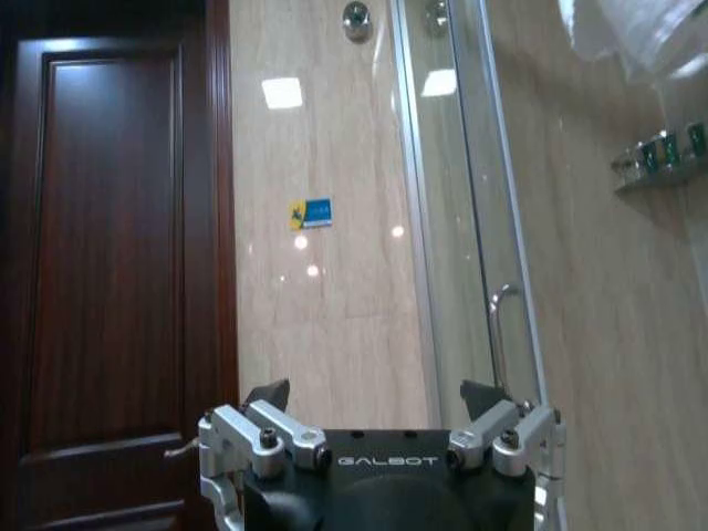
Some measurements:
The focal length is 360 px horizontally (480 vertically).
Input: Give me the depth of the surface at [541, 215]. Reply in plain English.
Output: About 41.8 in from the camera.
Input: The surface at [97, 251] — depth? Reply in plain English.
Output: 41.7 in, roughly.
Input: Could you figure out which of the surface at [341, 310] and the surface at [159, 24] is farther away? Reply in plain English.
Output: The surface at [159, 24] is farther.
